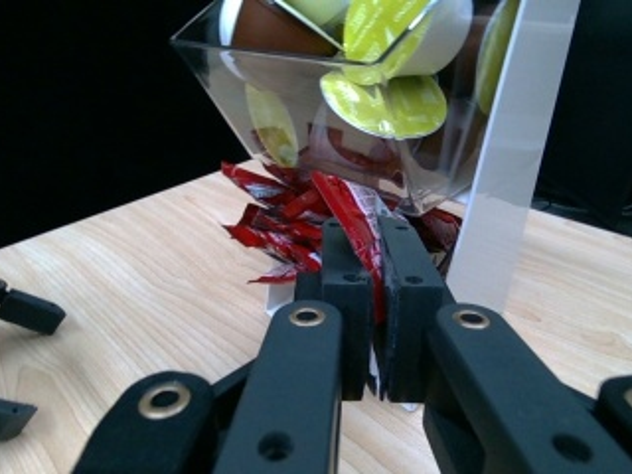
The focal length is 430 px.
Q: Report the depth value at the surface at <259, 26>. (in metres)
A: ~0.175 m
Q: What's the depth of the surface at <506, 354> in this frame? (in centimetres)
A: ~6.2 cm
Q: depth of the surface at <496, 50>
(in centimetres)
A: ~18.5 cm
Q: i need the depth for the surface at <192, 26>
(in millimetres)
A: ~215 mm
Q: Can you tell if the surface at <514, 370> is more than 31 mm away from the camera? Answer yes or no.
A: yes
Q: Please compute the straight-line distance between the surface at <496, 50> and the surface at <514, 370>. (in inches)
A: ~6.7 in
